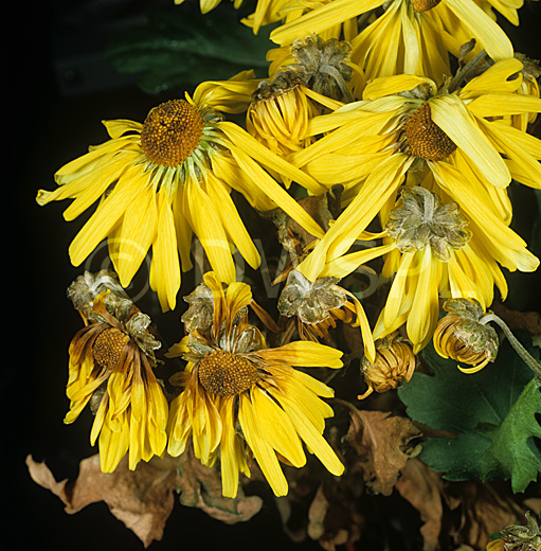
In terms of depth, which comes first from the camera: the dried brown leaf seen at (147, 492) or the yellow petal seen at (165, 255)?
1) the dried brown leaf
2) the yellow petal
2) the yellow petal
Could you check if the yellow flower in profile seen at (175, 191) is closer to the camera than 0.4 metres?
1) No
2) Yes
2) Yes
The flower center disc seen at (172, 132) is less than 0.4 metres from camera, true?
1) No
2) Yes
2) Yes
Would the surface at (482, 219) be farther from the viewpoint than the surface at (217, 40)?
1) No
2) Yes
1) No
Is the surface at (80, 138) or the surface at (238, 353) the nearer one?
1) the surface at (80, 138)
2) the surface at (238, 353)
2) the surface at (238, 353)
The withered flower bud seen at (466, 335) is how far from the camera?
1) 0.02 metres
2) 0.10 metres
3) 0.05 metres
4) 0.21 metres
4) 0.21 metres
